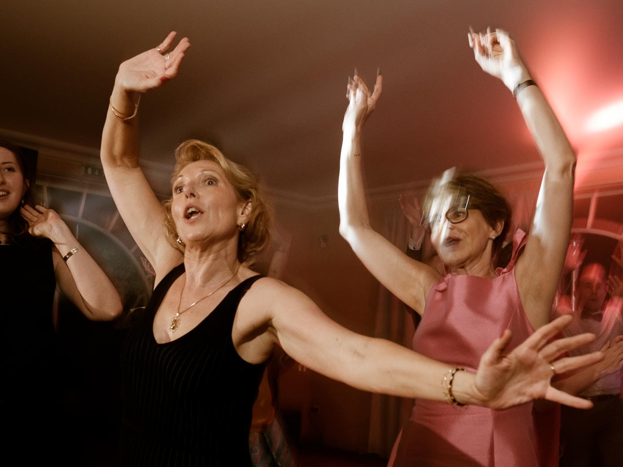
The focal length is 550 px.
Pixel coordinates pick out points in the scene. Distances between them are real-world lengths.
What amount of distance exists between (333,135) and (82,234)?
2.90 metres

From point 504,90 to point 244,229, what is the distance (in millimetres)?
2677

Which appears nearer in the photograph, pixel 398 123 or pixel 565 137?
pixel 565 137

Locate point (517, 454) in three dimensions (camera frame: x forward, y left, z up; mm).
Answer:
(1367, -510, -548)

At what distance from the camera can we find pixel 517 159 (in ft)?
16.4

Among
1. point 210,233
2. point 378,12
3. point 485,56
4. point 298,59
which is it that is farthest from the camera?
point 298,59

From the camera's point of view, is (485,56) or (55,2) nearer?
(485,56)

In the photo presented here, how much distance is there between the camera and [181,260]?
4.91 feet

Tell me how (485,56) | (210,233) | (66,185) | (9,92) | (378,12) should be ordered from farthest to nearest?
(66,185) → (9,92) → (378,12) → (485,56) → (210,233)

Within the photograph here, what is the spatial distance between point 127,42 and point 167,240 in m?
2.08

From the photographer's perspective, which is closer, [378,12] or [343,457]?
[378,12]

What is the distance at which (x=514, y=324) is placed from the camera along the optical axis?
1.43 m

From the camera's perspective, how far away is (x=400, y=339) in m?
5.90

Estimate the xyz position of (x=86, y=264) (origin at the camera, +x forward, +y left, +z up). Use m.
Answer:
(1.76, 0.72, -0.10)

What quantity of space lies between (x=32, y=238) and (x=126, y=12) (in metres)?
1.55

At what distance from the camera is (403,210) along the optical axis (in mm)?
2461

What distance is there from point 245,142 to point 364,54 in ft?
6.42

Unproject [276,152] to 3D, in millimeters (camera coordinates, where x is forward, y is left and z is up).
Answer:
(5157, 331, 747)

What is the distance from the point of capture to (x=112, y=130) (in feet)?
4.88

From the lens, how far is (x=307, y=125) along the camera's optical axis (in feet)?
14.4

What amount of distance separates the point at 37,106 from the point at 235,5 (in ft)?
7.74

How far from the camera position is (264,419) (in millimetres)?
2078

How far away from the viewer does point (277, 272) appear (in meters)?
3.00
